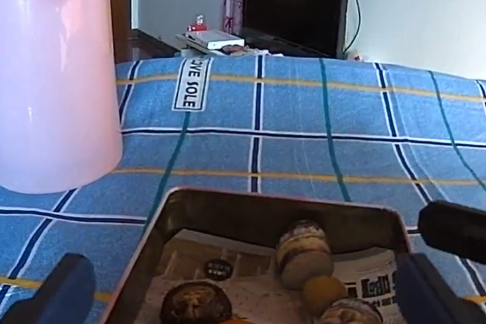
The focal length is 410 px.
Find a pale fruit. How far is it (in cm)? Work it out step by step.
Pixel: (302, 254)
Edges: (274, 267), (327, 242)
Size in pixels = sqrt((327 - 274)**2 + (267 - 242)**2) = 59 px
Real size ~ 3.5 cm
Depth = focal length * real size / size in pixels = 410 * 3.5 / 59 = 24.3 cm
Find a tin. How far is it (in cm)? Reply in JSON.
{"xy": [133, 290], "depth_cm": 20.0}
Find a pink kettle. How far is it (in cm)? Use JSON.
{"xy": [46, 59], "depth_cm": 28.9}
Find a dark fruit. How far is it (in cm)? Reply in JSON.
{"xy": [195, 310], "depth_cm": 19.4}
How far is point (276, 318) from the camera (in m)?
0.222
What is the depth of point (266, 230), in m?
0.271
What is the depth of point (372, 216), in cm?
25.3
